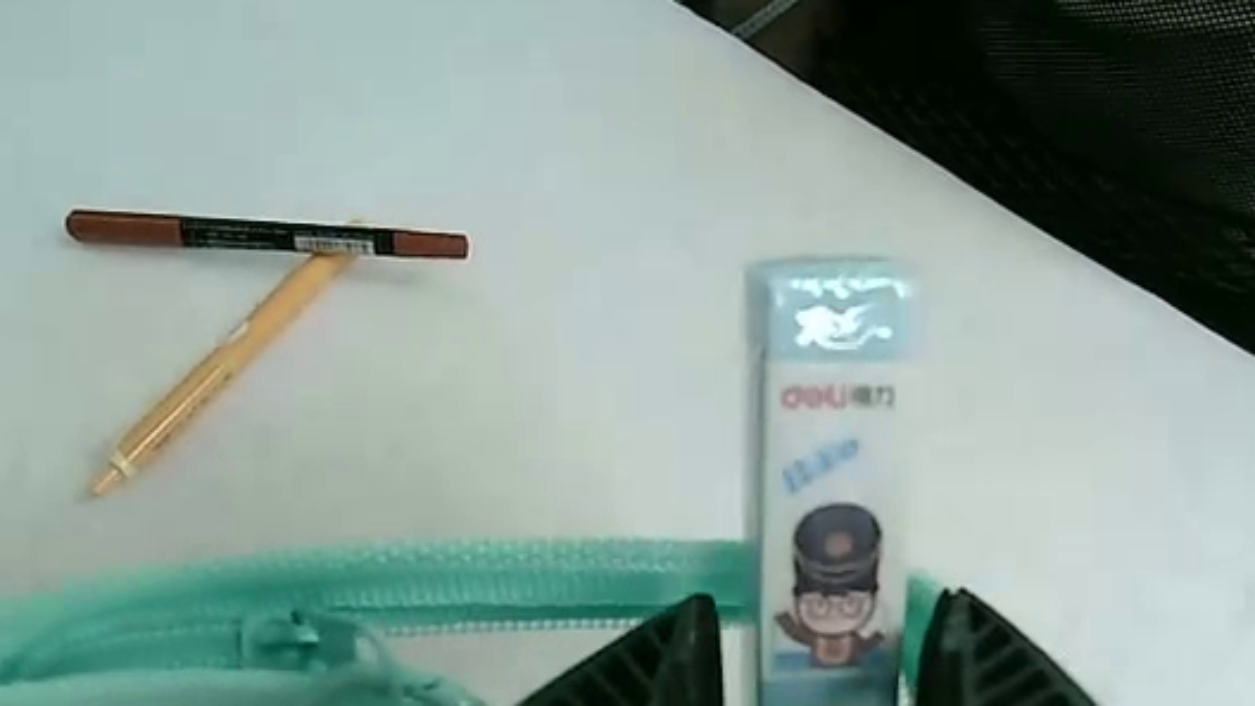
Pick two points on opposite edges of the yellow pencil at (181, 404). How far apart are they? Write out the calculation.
True span ≈ 10.7 cm
Endpoints: (91, 493), (334, 255)
Span in pixels = √((334 − 91)² + (493 − 255)²) = 340 px
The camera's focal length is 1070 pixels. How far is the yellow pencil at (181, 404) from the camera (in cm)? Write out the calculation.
Depth = focal length × true span ÷ span in pixels = 1070 × 10.7 ÷ 340 = 33.7 cm
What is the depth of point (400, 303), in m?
0.37
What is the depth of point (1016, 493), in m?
0.38
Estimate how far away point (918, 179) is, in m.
0.44
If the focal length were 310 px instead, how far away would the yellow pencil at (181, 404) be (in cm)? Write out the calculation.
Depth = focal length × true span ÷ span in pixels = 310 × 10.7 ÷ 340 = 9.8 cm
